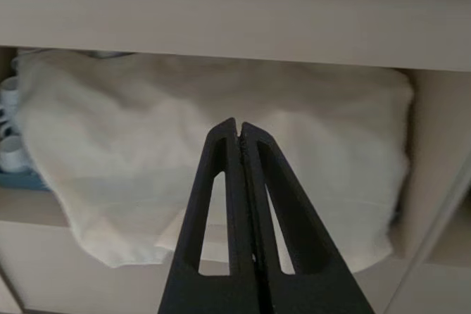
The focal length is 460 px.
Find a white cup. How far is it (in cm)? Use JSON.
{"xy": [12, 156], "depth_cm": 89.3}
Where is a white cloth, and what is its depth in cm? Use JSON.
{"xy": [118, 114], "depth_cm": 81.8}
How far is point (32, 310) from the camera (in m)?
1.12
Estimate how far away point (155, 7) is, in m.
0.52
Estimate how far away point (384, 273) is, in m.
0.83
